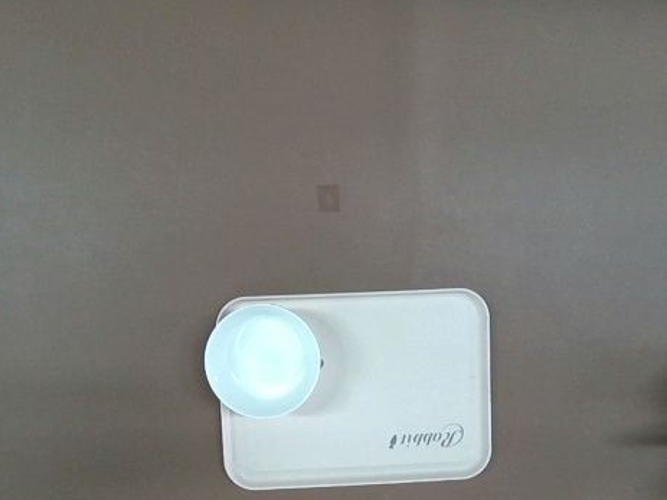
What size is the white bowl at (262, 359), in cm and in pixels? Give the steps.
Physical size: about 11.9 cm
Opposite edges: (205, 360), (320, 360)
Size in pixels = 320 - 205 = 115 px
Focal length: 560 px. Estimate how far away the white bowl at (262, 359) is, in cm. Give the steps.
Distance = focal length * physical size / size in pixels = 560 * 11.9 / 115 = 57.9 cm
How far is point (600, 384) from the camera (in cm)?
64.7
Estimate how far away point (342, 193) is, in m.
0.618
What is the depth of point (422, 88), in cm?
61.2
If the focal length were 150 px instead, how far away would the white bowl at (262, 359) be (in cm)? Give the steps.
Distance = focal length * physical size / size in pixels = 150 * 11.9 / 115 = 15.5 cm
